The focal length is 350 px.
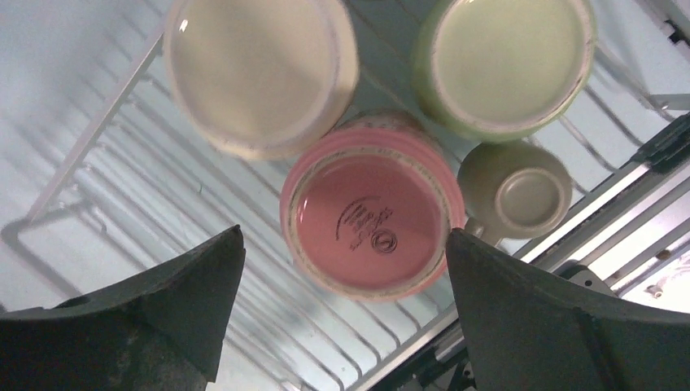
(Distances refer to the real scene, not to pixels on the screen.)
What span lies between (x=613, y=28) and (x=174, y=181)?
1.288ft

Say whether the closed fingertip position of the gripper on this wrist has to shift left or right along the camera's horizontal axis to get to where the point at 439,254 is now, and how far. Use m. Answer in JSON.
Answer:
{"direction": "right", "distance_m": 0.043}

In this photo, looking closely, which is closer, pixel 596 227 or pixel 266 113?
pixel 266 113

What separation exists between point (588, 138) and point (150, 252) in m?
0.42

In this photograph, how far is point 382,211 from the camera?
15.8cm

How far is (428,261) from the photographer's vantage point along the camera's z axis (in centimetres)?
15.8

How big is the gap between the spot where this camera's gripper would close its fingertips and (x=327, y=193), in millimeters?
21

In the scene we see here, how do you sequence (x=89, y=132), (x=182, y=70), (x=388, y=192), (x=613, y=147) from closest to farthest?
(x=388, y=192), (x=182, y=70), (x=89, y=132), (x=613, y=147)

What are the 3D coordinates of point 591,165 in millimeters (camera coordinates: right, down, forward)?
(204, -25, 291)

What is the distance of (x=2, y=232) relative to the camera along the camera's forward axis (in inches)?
10.41

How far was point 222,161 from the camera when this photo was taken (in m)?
0.33

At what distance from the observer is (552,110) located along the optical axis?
0.16 m

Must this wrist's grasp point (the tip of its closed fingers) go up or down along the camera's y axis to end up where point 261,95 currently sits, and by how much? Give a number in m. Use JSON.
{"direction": "up", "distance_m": 0.068}

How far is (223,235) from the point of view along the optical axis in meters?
0.13

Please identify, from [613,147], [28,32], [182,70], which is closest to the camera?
[182,70]

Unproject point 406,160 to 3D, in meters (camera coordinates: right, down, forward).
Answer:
(0.024, -0.014, 0.147)

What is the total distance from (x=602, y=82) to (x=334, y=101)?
23.6 cm

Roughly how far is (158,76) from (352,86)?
22.5 centimetres

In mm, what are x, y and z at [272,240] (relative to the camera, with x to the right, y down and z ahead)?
(-72, 43, 339)

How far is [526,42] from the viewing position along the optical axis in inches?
6.14

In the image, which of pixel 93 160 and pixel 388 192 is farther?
pixel 93 160

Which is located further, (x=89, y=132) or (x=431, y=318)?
(x=431, y=318)

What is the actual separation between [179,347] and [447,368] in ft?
1.07

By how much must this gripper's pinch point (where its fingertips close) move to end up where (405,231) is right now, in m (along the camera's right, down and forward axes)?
(0.027, -0.001, 0.009)

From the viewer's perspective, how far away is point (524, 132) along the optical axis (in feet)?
0.56

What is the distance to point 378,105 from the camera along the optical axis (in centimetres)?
29.8

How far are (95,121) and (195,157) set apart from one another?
0.278 feet
